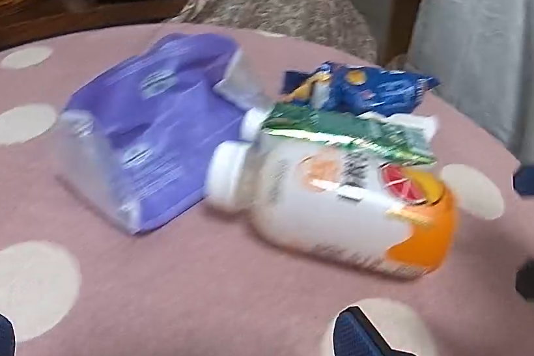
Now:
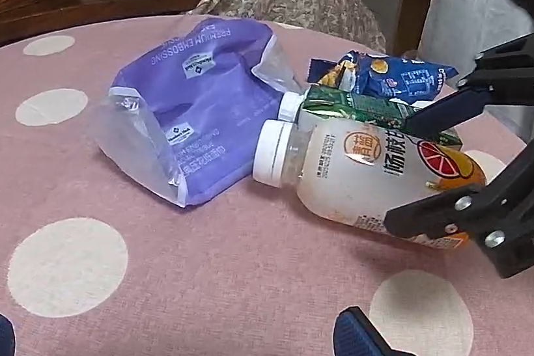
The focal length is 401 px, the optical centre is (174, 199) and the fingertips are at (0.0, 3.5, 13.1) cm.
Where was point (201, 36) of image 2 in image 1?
[161, 54]
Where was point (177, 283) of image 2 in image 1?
[126, 311]
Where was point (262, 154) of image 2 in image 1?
[216, 178]
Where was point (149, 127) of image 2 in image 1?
[101, 151]
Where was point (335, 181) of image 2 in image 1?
[289, 208]
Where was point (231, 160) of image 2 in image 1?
[190, 182]
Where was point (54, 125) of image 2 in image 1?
[20, 144]
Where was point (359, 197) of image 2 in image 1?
[316, 224]
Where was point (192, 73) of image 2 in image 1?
[152, 92]
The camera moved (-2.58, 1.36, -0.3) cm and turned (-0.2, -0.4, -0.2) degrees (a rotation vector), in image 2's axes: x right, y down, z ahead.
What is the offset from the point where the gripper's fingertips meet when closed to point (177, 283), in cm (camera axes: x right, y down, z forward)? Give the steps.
Match in image 1: (126, 311)
Lens distortion: small
Without the rotation = (126, 311) rotated by (0.2, 0.4, 0.2) degrees = (128, 309)
Disparity in x = 128 - 177 = -49 px
Pixels from centre = 128 - 174 = -46 px
Depth = (focal length × move right - pixels from centre × move ahead) / disparity = (401 × (-2.58) - (-46) × (-0.3)) / (-49) = (-1034.58 - 13.8) / (-49) = -1048.38 / (-49) = 21.4 cm
Right of the camera = (x - centre x) × depth / focal length = (177 - 174) × 21.4 / 401 = 0.2 cm
Down from the camera = (y - centre y) × depth / focal length = (283 - 199) × 21.4 / 401 = 4.5 cm
From the fingertips = (right, down, depth) - fingertips = (0.2, 4.5, 21.4) - (0.0, 3.5, 13.1) = (0.2, 1.0, 8.3) cm
Between the fingers? no
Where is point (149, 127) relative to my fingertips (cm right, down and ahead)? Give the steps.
Match in image 1: (101, 151)
Lens distortion: small
Without the rotation = (101, 151) rotated by (0.2, 0.4, 0.2) degrees = (104, 149)
Disparity in x = 104 - 149 = -45 px
Pixels from centre = 104 - 174 = -70 px
Depth = (focal length × move right - pixels from centre × move ahead) / disparity = (401 × (-2.58) - (-70) × (-0.3)) / (-45) = (-1034.58 - 21) / (-45) = -1055.58 / (-45) = 23.5 cm
Right of the camera = (x - centre x) × depth / focal length = (149 - 174) × 23.5 / 401 = -1.5 cm
Down from the camera = (y - centre y) × depth / focal length = (127 - 199) × 23.5 / 401 = -4.2 cm
From the fingertips = (right, down, depth) - fingertips = (-1.5, -4.2, 23.5) - (0.0, 3.5, 13.1) = (-1.5, -7.7, 10.4) cm
Between the fingers? no
